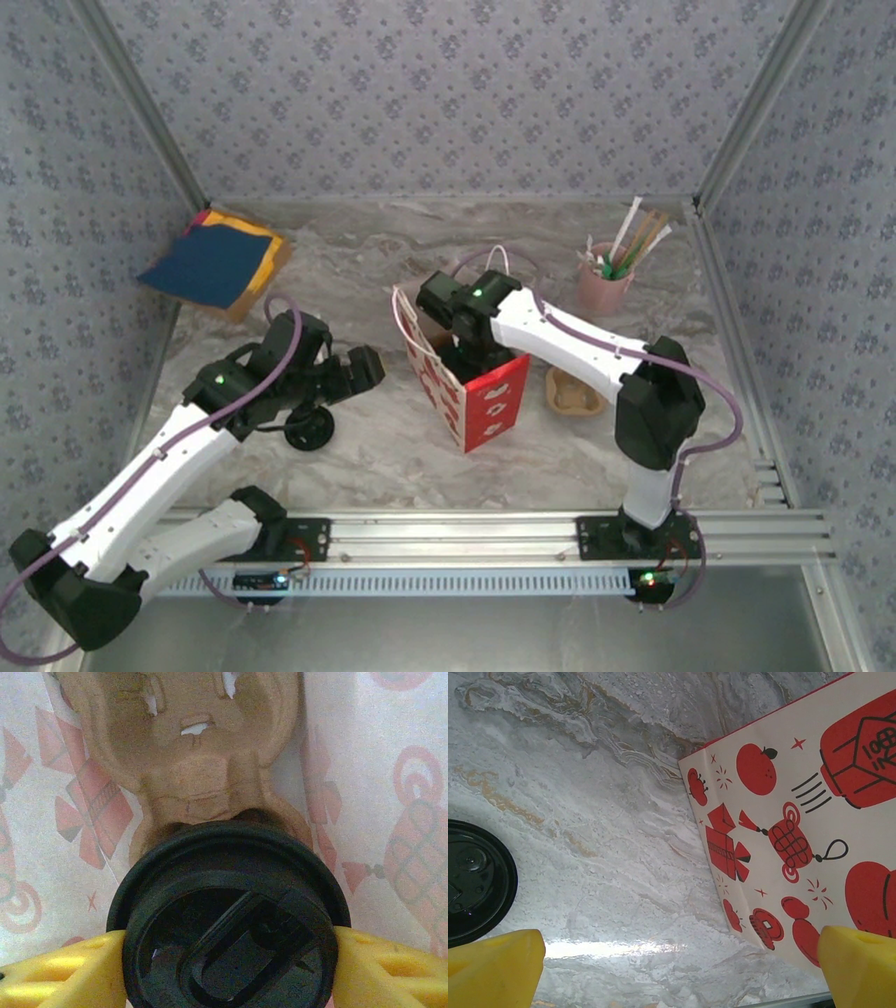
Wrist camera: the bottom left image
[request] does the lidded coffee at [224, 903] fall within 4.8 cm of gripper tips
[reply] Yes.
